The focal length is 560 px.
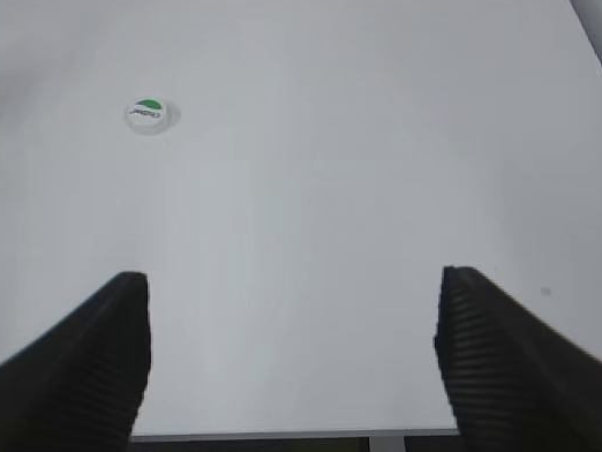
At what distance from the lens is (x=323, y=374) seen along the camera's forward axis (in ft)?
1.161

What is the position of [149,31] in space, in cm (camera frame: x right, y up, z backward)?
(-13.9, 17.8, -51.2)

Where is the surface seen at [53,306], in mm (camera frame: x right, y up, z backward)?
(-159, -51, -370)

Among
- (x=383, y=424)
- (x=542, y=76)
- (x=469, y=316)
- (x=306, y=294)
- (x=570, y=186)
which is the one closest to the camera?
(x=469, y=316)

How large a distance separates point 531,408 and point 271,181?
356 mm

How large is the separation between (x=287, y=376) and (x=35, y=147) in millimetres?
263

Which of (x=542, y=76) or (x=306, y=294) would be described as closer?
(x=306, y=294)

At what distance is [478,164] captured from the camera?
446mm

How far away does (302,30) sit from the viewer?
522 millimetres

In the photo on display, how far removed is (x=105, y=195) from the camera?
0.416 metres

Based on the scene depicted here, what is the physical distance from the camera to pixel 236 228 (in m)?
0.406

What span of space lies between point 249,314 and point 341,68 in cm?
24.4

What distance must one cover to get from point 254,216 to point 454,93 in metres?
0.212

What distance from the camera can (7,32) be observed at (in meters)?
0.503

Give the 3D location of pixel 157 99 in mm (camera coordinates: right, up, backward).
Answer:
(-120, 105, -468)

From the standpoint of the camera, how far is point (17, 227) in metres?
0.399

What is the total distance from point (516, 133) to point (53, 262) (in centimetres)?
36.7

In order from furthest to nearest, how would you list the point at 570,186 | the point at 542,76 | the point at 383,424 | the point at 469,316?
the point at 542,76 → the point at 570,186 → the point at 383,424 → the point at 469,316

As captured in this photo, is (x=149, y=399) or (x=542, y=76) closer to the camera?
(x=149, y=399)

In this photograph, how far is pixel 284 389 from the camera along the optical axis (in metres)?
0.348

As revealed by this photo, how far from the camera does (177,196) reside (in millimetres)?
418

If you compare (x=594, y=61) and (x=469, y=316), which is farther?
(x=594, y=61)

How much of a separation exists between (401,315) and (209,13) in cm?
33.9
